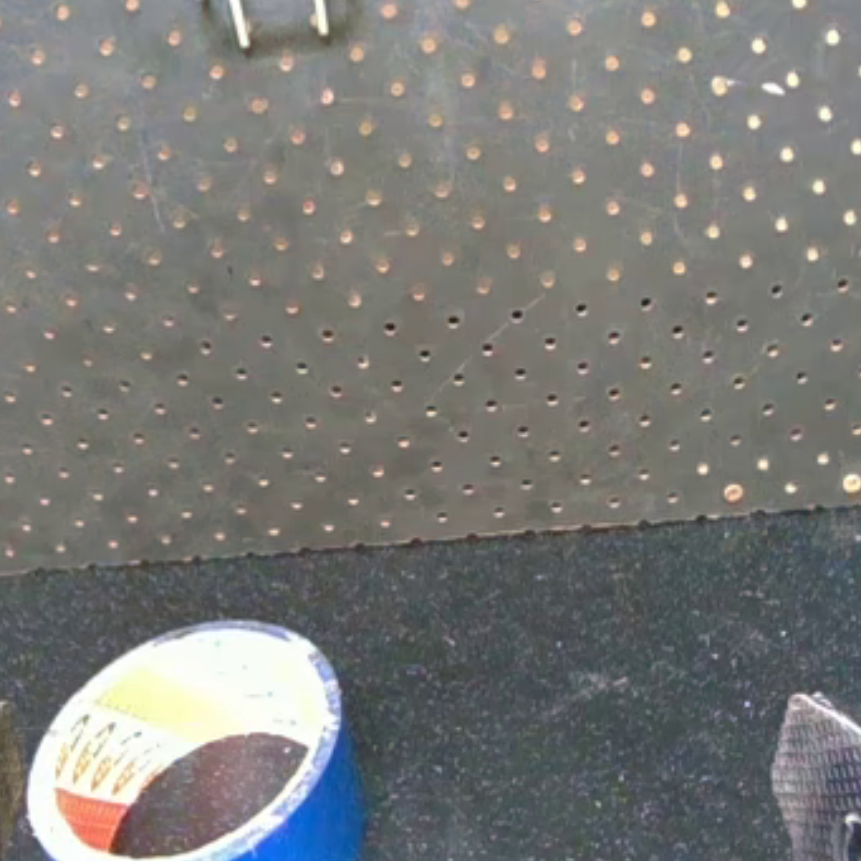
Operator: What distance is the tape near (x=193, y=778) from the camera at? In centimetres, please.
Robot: about 27.9 centimeters
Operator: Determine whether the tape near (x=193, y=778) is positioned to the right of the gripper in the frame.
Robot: no
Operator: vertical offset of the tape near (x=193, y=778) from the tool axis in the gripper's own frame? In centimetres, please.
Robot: down 15.4 centimeters
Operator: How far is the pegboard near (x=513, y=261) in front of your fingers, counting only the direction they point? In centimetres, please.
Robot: about 25.3 centimeters
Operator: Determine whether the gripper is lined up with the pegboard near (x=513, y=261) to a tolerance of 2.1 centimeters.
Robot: no
